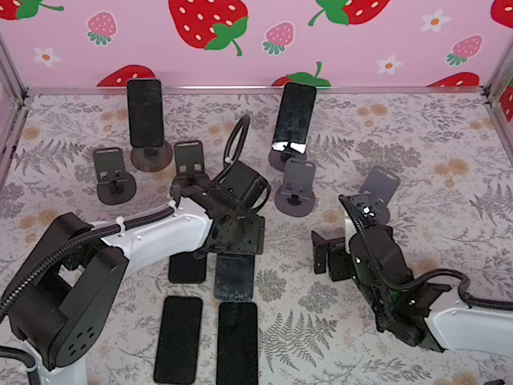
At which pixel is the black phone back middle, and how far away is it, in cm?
(146, 130), 102.3 cm
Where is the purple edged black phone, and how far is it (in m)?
(176, 359), 0.832 m
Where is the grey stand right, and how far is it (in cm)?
(379, 187), 95.1 cm
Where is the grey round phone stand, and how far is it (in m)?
(116, 187), 1.055 m
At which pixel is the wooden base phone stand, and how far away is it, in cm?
(144, 158), 110.1 cm
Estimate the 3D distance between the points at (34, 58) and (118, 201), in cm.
42.5
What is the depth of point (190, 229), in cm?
62.7
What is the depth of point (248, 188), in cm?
76.1
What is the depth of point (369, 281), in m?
0.698
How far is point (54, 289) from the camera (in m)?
0.511
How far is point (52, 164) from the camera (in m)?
1.102
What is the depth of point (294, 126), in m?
1.030
